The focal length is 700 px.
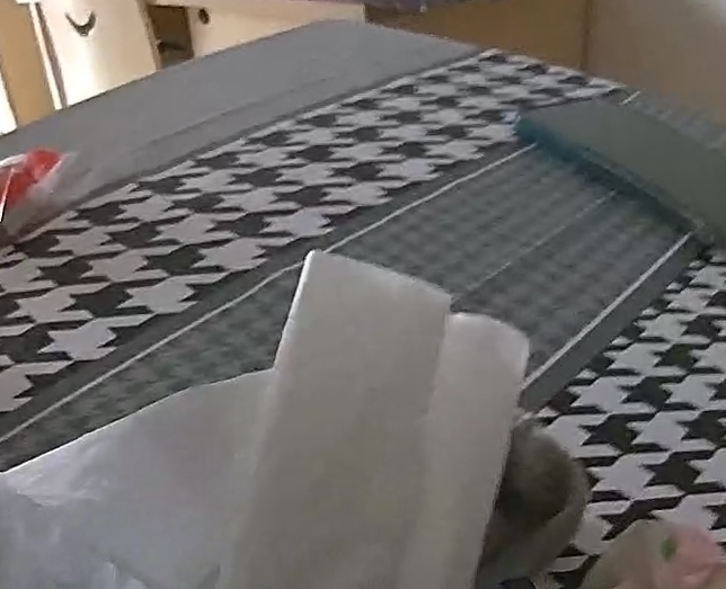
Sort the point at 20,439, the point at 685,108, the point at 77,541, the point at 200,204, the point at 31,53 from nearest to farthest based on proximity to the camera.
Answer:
the point at 77,541 → the point at 20,439 → the point at 200,204 → the point at 685,108 → the point at 31,53

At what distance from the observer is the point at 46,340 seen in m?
0.238

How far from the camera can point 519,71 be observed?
0.470m

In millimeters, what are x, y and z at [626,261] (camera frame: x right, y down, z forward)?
(107, -16, 269)

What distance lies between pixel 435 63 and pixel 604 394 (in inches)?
13.39

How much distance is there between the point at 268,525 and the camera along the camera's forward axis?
10.7cm

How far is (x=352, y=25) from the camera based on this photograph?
590mm

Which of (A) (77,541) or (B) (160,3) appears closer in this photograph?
(A) (77,541)

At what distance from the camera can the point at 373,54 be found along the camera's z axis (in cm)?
50.9

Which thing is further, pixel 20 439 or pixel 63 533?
pixel 20 439

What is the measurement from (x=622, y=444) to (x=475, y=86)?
1.007ft

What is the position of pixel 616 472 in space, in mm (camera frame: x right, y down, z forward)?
(72, 47, 182)

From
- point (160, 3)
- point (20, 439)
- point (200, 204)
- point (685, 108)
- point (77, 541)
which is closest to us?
point (77, 541)

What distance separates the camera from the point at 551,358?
8.75 inches

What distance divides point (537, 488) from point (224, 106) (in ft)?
1.131

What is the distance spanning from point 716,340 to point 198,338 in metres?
0.185

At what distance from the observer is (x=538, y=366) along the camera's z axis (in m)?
0.219

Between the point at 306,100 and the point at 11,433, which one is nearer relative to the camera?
the point at 11,433

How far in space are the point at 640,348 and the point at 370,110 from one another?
0.776 ft

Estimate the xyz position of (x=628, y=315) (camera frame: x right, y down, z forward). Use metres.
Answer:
(0.097, 0.005, 0.241)

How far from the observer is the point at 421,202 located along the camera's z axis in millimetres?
309

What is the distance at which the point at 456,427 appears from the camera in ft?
0.394

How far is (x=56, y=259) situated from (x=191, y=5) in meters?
0.700
